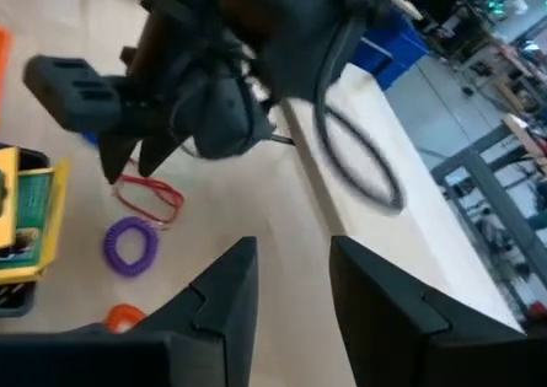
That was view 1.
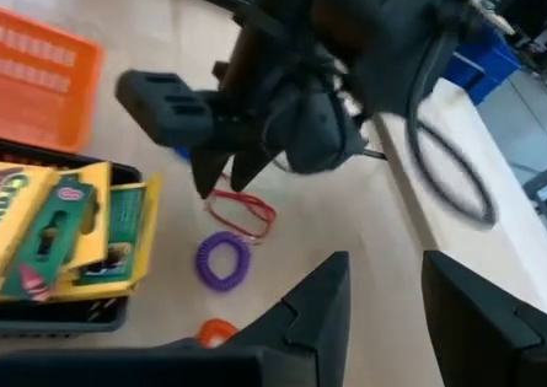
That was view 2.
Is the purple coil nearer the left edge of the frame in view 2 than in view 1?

no

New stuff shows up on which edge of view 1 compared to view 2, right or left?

right

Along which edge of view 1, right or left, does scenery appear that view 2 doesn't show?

right

